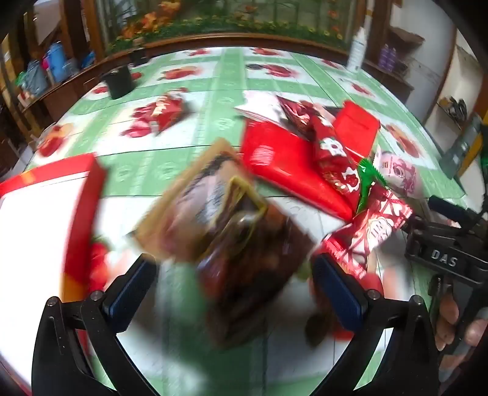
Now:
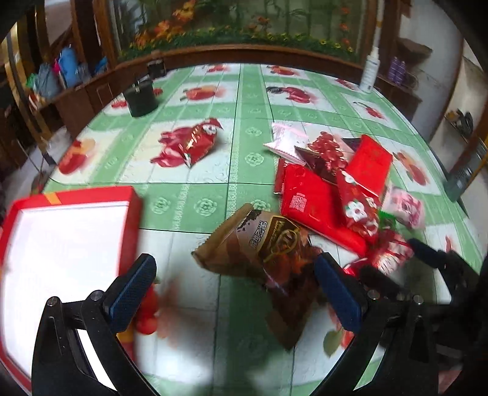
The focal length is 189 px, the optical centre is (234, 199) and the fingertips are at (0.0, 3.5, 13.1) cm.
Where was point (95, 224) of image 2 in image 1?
[60, 196]
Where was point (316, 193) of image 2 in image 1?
[287, 148]
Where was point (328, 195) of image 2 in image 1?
[303, 151]
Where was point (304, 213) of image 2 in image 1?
[270, 166]
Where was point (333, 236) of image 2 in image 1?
[311, 197]
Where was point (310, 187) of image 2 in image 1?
[279, 142]
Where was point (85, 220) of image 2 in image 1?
[51, 195]
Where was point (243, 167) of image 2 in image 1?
[211, 131]
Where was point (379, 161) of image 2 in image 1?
[365, 125]
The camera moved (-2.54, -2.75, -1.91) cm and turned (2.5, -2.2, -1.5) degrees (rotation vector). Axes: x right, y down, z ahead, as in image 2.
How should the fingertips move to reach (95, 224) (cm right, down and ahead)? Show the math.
Match in image 1: (60, 196)
Lens distortion: too large to triangulate
Depth by eye ≈ 15.7 cm
Right of the camera ≈ -14.6 cm
Down from the camera ≈ 2.5 cm
Offset = (right, down, depth) - fingertips = (-14.6, 2.5, 15.7) - (0.0, 3.5, 13.1) = (-14.6, -1.0, 2.6) cm
Between the fingers? no
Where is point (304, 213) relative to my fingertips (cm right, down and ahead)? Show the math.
Match in image 1: (270, 166)
Lens distortion: small
Without the rotation = (270, 166) rotated by (-2.5, 2.2, 1.5) degrees = (278, 175)
Disparity in y = 175 - 213 = -38 px
Pixels from centre = 175 - 199 = -24 px
Depth = (focal length × move down - pixels from centre × move ahead) / disparity = (189 × (-2.75) - (-24) × (-1.91)) / (-38) = (-519.75 - 45.84) / (-38) = -565.59 / (-38) = 14.9 cm
Right of the camera ≈ 5.8 cm
Down from the camera ≈ 1.1 cm
Offset = (right, down, depth) - fingertips = (5.8, 1.1, 14.9) - (0.0, 3.5, 13.1) = (5.8, -2.4, 1.8) cm
Between the fingers? no
